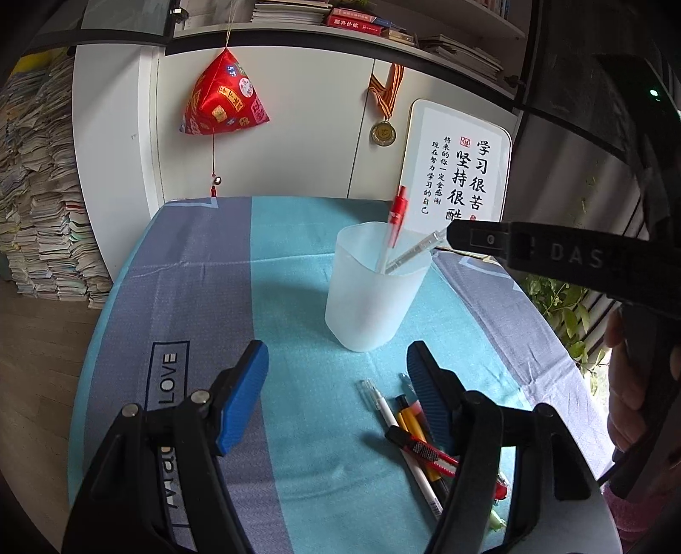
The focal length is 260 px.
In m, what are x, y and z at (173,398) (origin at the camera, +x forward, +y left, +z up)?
(0.161, 0.135, -0.096)

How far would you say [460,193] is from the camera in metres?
0.38

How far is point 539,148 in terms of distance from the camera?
0.61 m

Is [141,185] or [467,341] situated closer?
[467,341]

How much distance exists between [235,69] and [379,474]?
65.2cm

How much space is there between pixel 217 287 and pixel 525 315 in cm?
41.4

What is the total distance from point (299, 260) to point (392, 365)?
168mm

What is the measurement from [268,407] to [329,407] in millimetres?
48

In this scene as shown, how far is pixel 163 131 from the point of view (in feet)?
1.49

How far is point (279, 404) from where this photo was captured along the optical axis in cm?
18.3

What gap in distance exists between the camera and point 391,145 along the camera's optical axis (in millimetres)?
628

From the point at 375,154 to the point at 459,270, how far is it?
42.6cm

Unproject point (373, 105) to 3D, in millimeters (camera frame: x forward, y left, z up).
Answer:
(546, -79, 429)

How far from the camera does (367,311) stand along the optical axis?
7.83 inches

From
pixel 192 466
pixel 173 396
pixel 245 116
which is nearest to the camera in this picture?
pixel 192 466

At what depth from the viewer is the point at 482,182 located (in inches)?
14.58

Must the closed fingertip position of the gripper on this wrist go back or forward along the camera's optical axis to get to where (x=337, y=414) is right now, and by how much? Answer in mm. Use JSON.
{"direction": "forward", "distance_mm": 55}

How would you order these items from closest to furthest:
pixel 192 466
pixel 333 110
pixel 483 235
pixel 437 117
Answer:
pixel 192 466
pixel 483 235
pixel 437 117
pixel 333 110

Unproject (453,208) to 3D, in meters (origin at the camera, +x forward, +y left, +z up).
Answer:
(0.383, -0.180, 0.112)

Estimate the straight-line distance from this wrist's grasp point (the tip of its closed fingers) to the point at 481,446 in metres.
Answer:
0.09

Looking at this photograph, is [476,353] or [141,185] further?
[141,185]

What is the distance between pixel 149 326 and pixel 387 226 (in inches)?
9.78

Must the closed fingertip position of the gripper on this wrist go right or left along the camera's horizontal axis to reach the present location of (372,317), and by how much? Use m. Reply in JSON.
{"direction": "right", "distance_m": 0.024}

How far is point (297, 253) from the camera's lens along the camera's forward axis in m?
0.33

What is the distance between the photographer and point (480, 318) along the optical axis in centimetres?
29.5

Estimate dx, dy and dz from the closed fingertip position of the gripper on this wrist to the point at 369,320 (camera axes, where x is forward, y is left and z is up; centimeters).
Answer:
(7.6, -2.2, 0.1)

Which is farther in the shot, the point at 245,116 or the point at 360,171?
the point at 360,171
